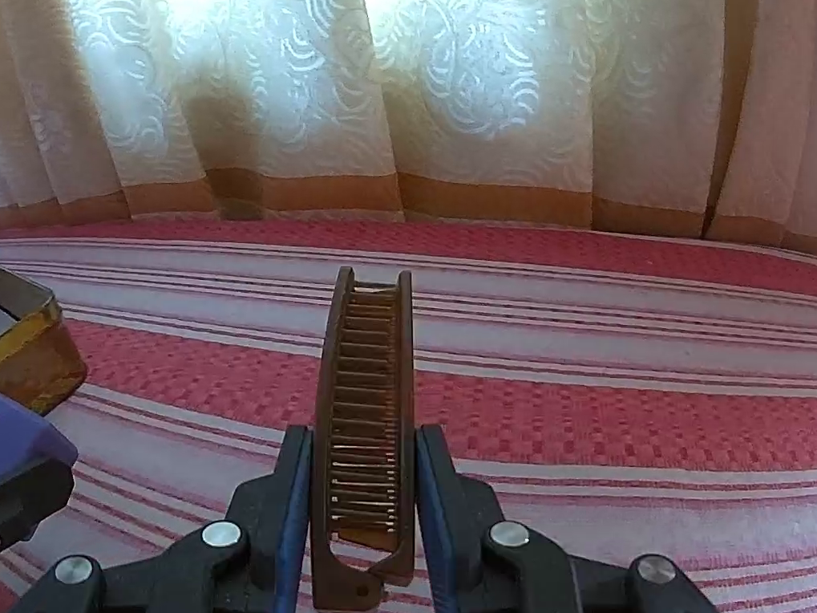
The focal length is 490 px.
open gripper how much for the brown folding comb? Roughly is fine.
The width across the brown folding comb works out to 2 cm.
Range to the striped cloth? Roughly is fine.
Measured from the camera, the striped cloth is 18 cm away.
